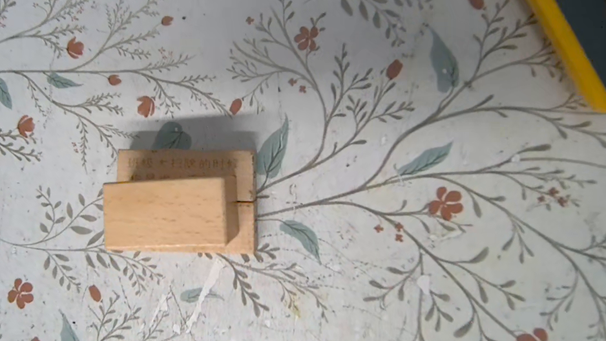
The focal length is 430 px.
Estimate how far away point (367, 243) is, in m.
0.22
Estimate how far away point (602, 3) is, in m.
0.19
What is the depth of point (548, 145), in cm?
21.0
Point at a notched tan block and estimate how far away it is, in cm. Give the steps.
Pixel: (161, 215)
Edge pixels: (170, 179), (172, 250)
Apparent size = √((172 - 170)² + (250 - 179)²) = 71 px
Real size ≈ 3.1 cm
Depth = focal length × real size / apparent size = 430 × 3.1 / 71 = 18.8 cm
